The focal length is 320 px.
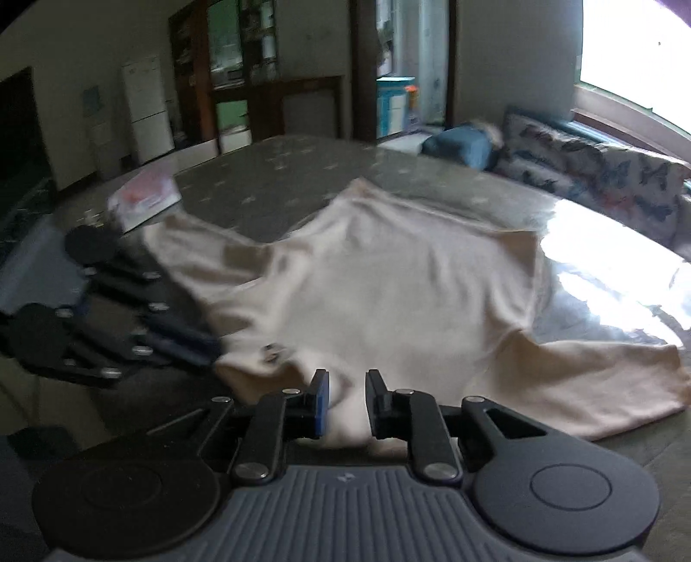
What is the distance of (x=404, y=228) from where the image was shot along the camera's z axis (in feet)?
1.301

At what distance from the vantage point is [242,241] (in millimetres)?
382

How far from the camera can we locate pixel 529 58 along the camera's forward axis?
1.266 metres

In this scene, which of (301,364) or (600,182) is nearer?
(301,364)

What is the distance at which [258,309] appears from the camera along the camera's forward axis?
10.81 inches

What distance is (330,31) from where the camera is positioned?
1.889 meters

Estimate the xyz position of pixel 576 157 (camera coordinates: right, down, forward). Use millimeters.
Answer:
(1237, -761, 1253)

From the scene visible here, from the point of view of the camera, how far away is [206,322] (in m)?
0.281

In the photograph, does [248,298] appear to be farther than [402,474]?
Yes

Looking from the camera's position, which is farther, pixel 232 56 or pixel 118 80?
pixel 232 56

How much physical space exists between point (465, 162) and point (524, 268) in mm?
1071

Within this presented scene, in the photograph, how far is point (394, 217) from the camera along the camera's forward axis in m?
0.417

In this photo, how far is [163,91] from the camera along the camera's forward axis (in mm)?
3174

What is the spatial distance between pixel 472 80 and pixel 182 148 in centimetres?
371.1

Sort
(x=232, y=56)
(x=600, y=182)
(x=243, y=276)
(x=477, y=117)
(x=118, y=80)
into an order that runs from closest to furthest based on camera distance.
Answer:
(x=243, y=276) → (x=600, y=182) → (x=477, y=117) → (x=118, y=80) → (x=232, y=56)

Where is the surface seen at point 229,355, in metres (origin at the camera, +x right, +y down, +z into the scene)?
(-0.083, 0.039, 0.220)

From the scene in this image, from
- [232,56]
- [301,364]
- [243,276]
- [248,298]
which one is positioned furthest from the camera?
[232,56]

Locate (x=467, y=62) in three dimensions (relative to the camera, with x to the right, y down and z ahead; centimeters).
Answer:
(78.8, -151.6, 152.4)

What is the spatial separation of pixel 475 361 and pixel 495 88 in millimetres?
2065

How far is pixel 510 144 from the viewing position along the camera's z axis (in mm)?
1452

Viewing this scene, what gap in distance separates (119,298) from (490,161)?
1.751 metres

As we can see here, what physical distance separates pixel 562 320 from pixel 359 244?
240mm

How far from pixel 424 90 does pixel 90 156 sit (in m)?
4.583
